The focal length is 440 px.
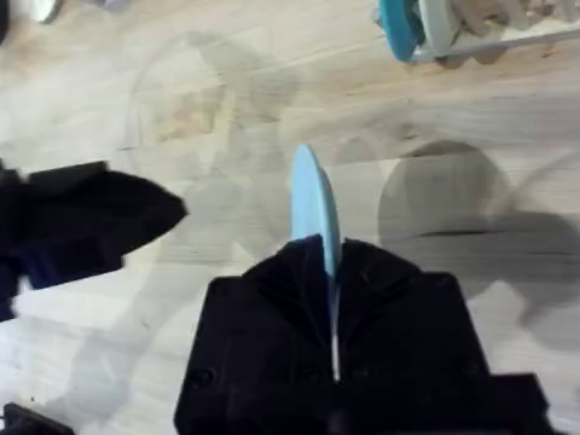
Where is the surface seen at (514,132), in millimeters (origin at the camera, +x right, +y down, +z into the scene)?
(149, -57, 282)

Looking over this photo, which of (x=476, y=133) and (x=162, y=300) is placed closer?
(x=476, y=133)

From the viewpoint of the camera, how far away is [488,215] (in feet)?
0.968

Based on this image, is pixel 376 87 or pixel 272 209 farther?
pixel 272 209

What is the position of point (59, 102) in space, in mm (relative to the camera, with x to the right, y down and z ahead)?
(-317, -160, 640)

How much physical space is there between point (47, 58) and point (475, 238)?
638 mm

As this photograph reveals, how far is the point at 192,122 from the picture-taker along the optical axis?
1.560ft

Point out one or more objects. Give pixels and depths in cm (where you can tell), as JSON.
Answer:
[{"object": "light blue plate", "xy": [314, 206]}, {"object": "dish rack", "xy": [517, 30], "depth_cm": 26.5}]

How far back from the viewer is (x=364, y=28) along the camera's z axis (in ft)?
1.139

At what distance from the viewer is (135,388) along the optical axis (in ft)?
1.842

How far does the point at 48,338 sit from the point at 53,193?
1.537ft

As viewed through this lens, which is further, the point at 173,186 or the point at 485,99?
the point at 173,186

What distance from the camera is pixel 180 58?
1.584ft

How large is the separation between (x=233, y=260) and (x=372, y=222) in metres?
0.161

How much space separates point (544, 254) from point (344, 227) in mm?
151

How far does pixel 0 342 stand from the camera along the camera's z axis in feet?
2.598

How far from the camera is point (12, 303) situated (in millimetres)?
285

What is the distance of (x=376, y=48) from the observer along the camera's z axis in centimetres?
34.1
